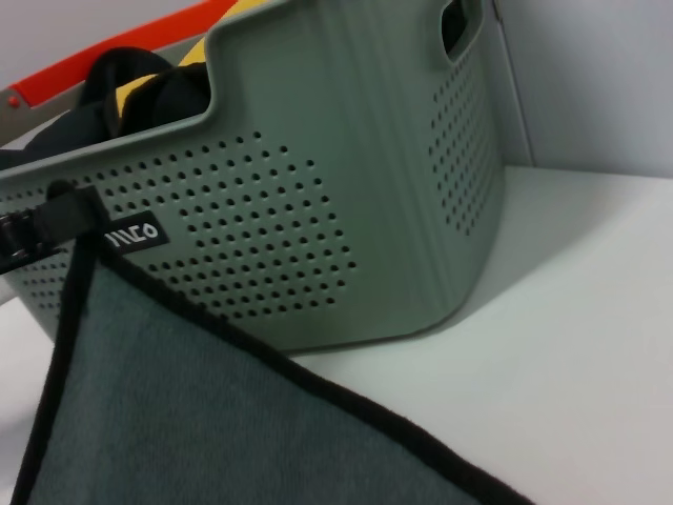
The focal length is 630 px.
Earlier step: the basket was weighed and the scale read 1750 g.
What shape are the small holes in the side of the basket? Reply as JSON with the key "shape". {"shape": "round"}
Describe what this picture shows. A grey-green plastic basket with black, yellow and red items in it stands on a white surface against a pale wall, with a dark grey cloth edged in black in front of it.
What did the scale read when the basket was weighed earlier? 1750 g
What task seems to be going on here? A gripper seems to be holding a cloth by the basket, perhaps to put it in or after taking it out.
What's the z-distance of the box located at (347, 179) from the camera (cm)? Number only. 31.0
